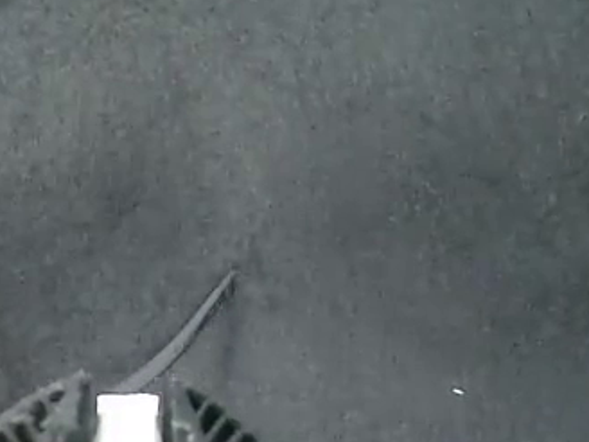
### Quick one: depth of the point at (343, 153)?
Approximately 22.8 centimeters.

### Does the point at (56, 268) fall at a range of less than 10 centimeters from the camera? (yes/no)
No.

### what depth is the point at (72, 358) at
Approximately 21.1 centimeters.

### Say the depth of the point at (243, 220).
Approximately 22.2 centimeters.

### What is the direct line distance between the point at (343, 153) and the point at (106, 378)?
Approximately 8.9 centimeters.

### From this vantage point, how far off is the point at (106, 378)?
Approximately 21.2 centimeters.

